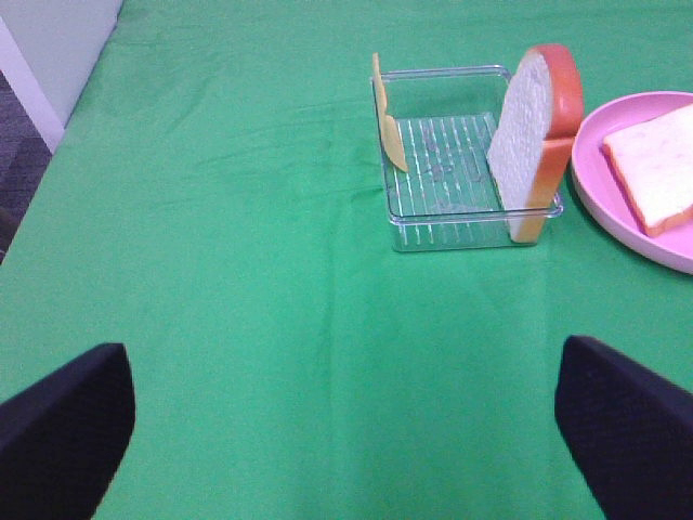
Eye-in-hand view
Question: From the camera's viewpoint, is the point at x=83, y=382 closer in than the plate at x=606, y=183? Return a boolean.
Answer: True

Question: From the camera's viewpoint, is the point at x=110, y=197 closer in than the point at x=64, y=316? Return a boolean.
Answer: False

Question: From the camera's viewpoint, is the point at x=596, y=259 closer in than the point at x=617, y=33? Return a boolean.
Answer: True

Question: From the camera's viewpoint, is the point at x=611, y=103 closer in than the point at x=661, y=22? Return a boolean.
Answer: True

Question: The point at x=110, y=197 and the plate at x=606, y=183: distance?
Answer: 0.451 m.

